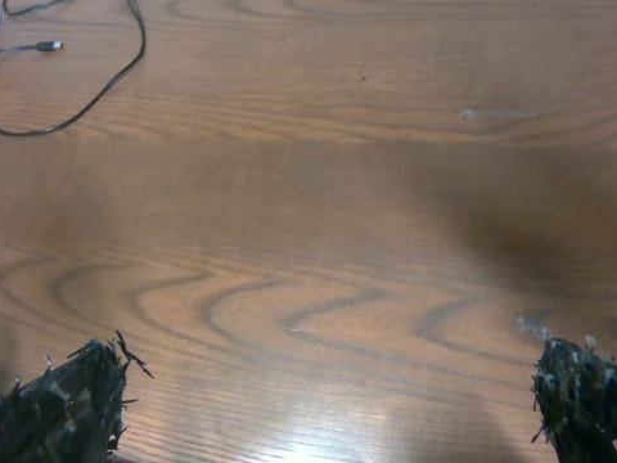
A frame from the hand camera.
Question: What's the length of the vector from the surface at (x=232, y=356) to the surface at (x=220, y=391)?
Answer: approx. 1.4 inches

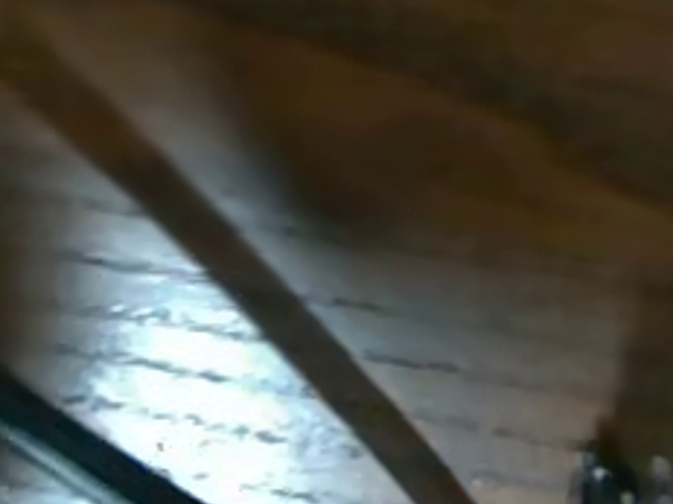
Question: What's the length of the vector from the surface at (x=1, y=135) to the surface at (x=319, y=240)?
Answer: approx. 1.2 inches

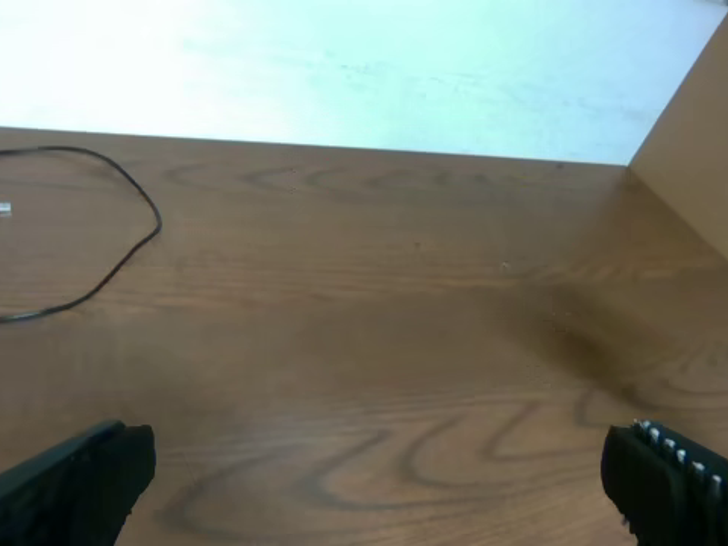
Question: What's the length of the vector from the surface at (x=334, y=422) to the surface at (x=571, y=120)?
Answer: approx. 31.9 inches

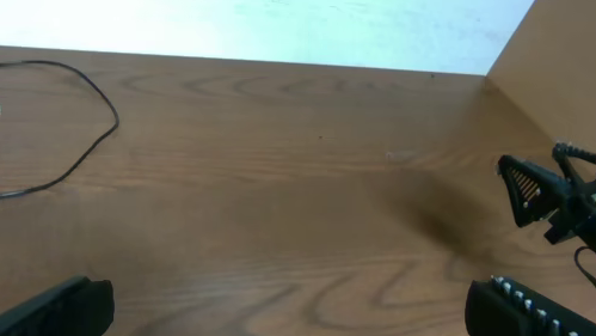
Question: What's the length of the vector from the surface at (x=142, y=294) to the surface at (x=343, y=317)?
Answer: approx. 9.6 inches

